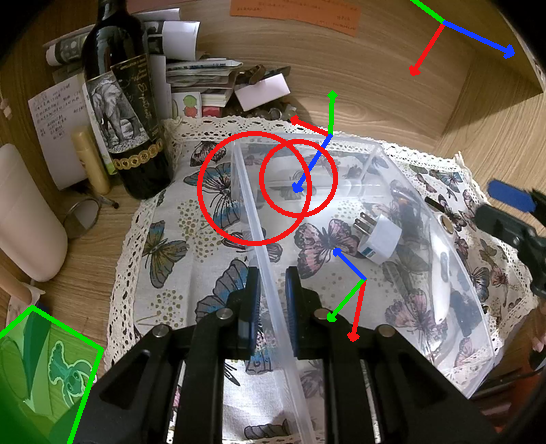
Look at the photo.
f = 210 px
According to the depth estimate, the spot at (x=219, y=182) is 23.5 cm from the camera.
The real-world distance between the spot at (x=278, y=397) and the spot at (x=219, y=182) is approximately 22.1 cm.
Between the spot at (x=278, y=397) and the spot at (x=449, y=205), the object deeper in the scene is the spot at (x=449, y=205).
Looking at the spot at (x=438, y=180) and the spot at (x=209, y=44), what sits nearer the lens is the spot at (x=209, y=44).
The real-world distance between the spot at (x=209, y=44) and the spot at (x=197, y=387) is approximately 38.3 cm.
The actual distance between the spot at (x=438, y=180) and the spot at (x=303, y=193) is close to 32.9 cm.
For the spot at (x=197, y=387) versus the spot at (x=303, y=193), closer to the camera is the spot at (x=197, y=387).
